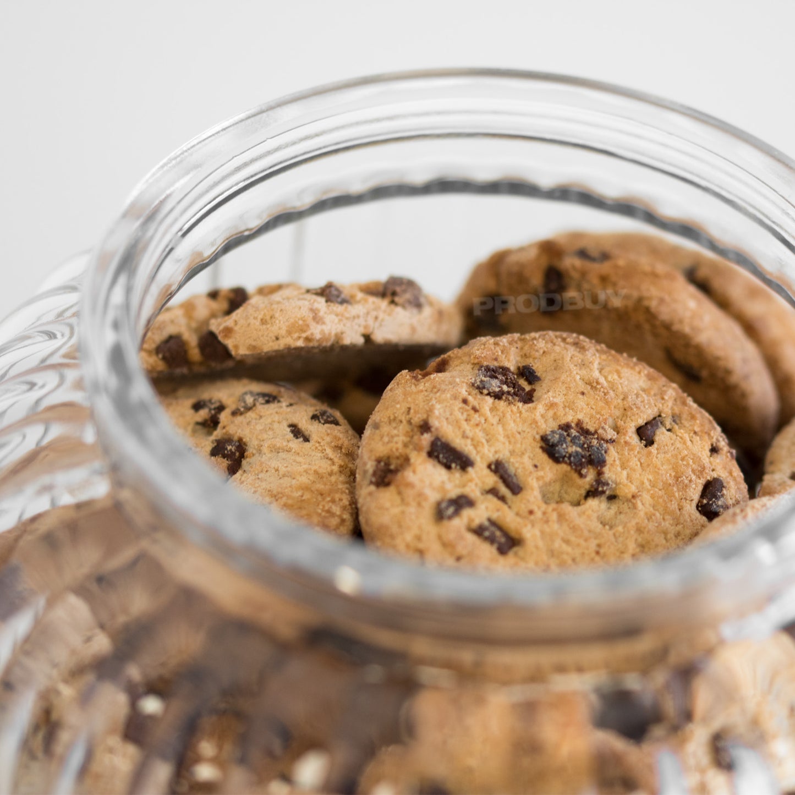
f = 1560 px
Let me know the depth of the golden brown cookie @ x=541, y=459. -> It's about 23.5 centimetres away.
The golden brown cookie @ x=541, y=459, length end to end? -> It measures roughly 5.6 centimetres.
